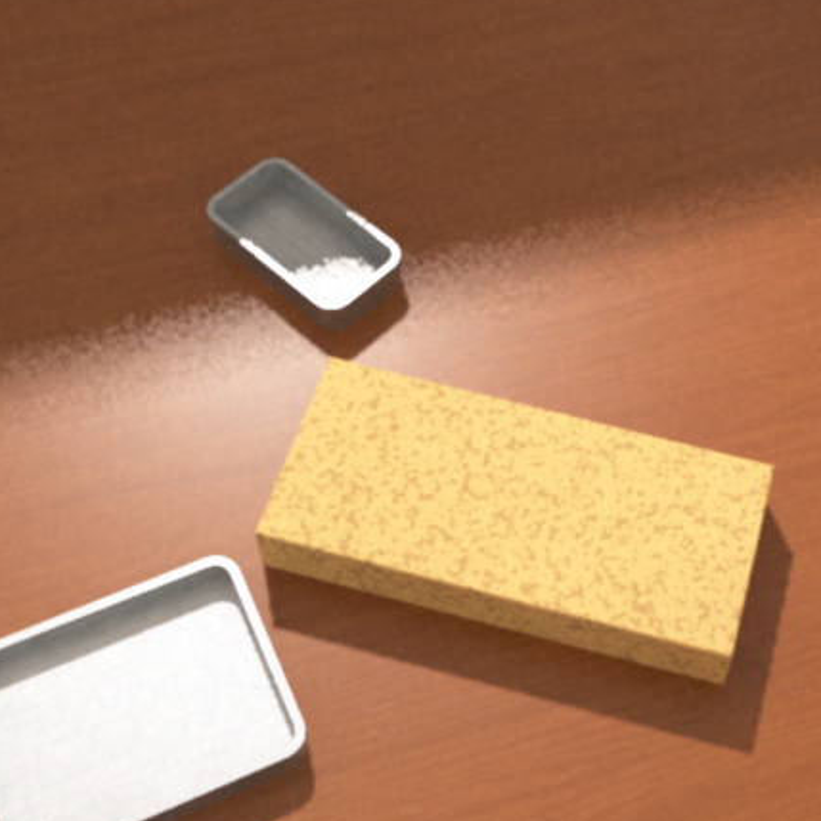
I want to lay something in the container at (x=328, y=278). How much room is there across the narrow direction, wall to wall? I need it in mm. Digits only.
43

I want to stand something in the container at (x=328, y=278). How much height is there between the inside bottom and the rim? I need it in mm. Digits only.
15

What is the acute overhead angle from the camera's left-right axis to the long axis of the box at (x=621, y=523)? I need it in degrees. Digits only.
18

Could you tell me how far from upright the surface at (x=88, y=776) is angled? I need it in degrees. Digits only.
90

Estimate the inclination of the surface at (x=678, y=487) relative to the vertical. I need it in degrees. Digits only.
90

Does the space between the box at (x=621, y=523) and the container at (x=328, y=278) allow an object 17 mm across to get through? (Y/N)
Y

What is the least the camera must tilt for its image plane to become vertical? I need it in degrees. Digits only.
57

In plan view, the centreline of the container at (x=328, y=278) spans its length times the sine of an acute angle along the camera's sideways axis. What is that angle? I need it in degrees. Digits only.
41

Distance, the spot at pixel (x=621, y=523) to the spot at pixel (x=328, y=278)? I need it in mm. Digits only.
195

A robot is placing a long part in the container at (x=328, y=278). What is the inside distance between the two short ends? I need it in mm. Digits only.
84

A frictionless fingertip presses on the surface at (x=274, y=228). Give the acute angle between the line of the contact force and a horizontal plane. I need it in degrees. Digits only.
90

